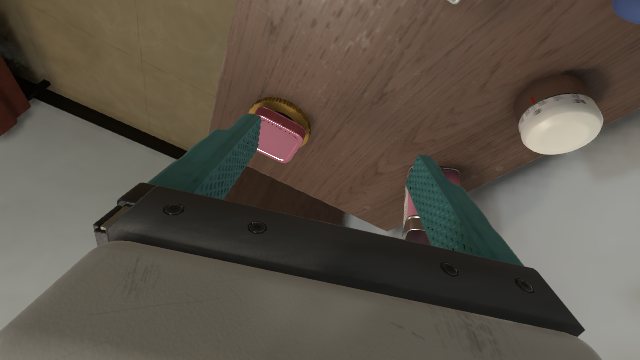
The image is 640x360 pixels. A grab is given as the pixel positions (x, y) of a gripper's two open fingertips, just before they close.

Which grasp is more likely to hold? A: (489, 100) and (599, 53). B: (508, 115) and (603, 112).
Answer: B

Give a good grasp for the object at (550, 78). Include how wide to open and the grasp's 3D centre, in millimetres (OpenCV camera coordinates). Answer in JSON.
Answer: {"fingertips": [[506, 132], [610, 95]], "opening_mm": 84, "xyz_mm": [239, -66, 283]}

